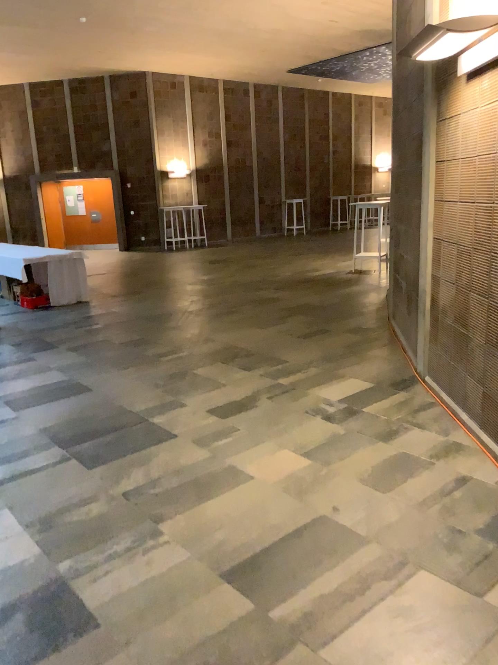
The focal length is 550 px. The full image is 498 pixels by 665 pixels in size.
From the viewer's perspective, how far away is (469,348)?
3158 mm

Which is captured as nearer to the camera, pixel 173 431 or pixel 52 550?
pixel 52 550

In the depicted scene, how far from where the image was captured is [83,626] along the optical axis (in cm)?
192

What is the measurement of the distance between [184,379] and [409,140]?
8.55 feet

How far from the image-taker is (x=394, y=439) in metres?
3.22

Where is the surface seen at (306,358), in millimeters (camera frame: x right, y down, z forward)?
(501, 287, 4773)

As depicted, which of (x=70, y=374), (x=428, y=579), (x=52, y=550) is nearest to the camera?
(x=428, y=579)

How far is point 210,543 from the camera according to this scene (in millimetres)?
2346

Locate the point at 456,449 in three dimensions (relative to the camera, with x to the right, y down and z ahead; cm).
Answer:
(115, 69, 306)

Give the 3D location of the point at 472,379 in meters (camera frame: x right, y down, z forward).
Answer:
(1.26, 0.30, 3.12)

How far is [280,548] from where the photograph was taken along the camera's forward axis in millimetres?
2287

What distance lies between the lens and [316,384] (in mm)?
4176

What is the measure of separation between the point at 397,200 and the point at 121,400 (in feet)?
9.40

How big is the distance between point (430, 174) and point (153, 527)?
9.93 feet

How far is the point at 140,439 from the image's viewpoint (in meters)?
3.37

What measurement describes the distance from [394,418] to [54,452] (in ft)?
6.84

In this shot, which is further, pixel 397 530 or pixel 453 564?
pixel 397 530

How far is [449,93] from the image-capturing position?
11.3 ft

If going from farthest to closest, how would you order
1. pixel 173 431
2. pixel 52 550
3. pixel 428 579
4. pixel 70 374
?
pixel 70 374 > pixel 173 431 > pixel 52 550 > pixel 428 579

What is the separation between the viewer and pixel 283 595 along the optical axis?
202 centimetres

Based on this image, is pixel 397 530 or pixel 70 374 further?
pixel 70 374

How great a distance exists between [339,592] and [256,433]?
1422 millimetres

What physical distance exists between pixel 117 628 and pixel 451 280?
107 inches
